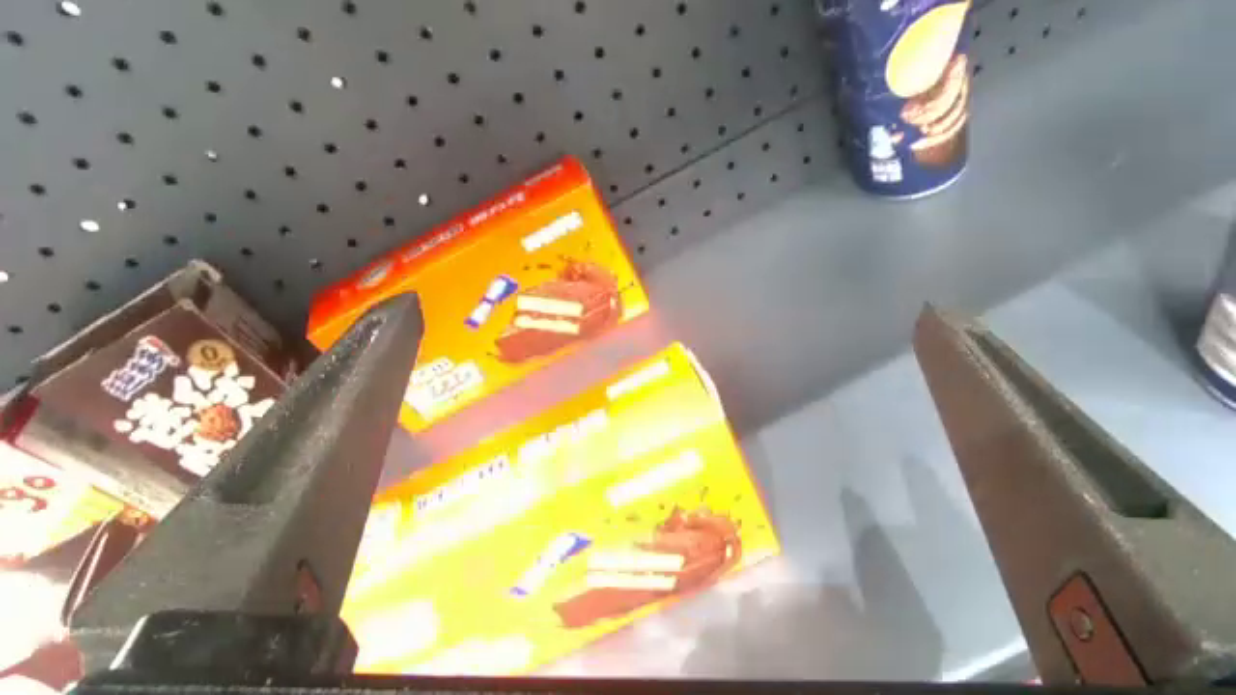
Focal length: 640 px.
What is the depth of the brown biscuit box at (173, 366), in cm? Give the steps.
True size ≈ 13.4 cm
Opposite edges: (68, 469), (242, 300)
Size in the image = √((242 − 68)² + (469 − 300)²) = 243 px
Distance = focal length × true size / size in the image = 640 × 13.4 / 243 = 35.3 cm
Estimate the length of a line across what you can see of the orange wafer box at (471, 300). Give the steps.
True size ≈ 10.5 cm
Opposite edges: (434, 230), (514, 380)
Size in the image = √((514 − 434)² + (380 − 230)²) = 170 px
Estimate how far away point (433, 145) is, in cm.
34.2
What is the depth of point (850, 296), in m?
0.353
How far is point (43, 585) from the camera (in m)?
0.194
